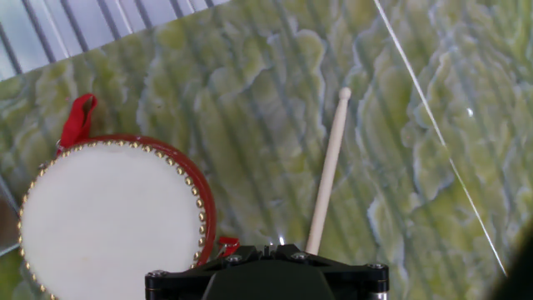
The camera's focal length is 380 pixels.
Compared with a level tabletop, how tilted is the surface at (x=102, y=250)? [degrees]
1 deg.

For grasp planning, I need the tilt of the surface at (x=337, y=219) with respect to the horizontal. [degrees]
0 deg.

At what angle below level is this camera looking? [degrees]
83 deg.

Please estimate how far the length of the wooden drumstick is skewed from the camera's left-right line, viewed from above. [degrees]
77 deg.

